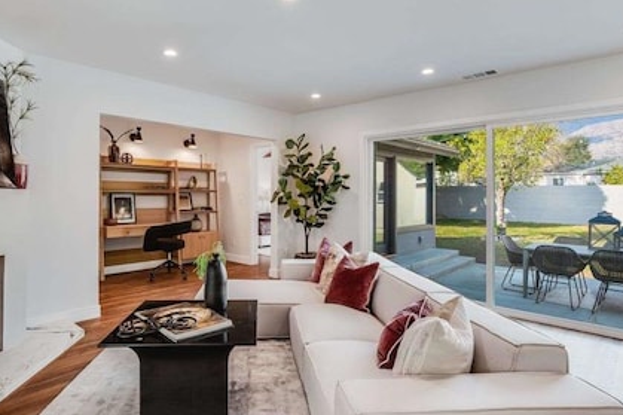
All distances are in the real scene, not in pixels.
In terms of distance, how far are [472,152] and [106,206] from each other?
5.38 metres

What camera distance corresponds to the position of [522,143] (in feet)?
14.6

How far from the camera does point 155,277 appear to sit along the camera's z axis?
5864mm

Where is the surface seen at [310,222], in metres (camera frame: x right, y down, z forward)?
(-0.06, 0.22, 5.94)

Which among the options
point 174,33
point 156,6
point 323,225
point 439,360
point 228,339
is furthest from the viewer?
point 323,225

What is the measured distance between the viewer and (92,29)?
2.87m

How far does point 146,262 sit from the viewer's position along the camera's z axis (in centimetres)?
654

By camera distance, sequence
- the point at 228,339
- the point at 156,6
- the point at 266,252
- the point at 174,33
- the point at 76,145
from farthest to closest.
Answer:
1. the point at 266,252
2. the point at 76,145
3. the point at 174,33
4. the point at 156,6
5. the point at 228,339

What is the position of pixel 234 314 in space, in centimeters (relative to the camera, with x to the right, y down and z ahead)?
(-54, 73, 263)

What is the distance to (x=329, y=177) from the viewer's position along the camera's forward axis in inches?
232

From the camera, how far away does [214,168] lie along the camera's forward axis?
741cm

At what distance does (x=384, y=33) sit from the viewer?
3.20 meters

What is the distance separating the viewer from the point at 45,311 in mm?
3470

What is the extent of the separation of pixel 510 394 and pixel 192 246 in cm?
584

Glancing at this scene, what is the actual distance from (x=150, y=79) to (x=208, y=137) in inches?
127

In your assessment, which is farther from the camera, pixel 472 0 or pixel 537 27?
pixel 537 27

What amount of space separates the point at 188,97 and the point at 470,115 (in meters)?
3.37

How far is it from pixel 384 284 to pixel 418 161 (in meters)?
2.90

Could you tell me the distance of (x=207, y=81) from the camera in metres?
4.35

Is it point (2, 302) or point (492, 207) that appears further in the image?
point (492, 207)

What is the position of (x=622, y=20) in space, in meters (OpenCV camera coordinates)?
(2.27, -1.40, 3.09)

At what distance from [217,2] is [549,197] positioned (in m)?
3.77

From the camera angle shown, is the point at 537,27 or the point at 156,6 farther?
the point at 537,27
